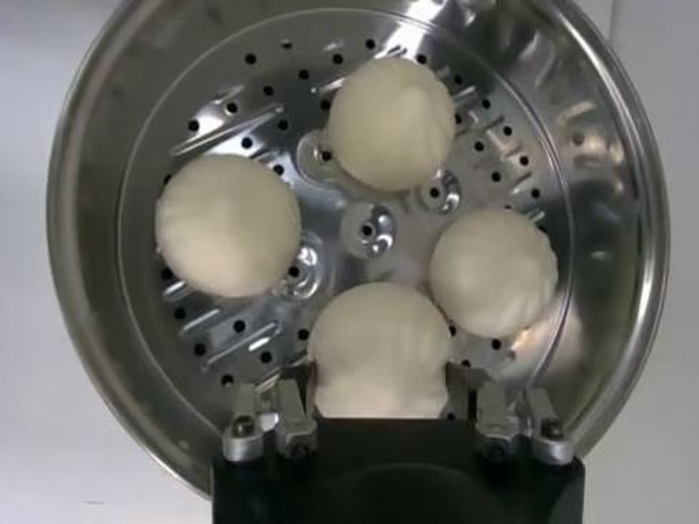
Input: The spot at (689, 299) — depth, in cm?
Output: about 51.2 centimetres
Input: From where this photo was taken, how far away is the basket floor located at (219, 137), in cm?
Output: about 28.5 centimetres
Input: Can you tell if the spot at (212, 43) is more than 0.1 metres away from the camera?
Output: yep
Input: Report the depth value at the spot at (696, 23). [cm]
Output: about 56.9 centimetres
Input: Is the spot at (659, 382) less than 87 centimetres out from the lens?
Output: yep
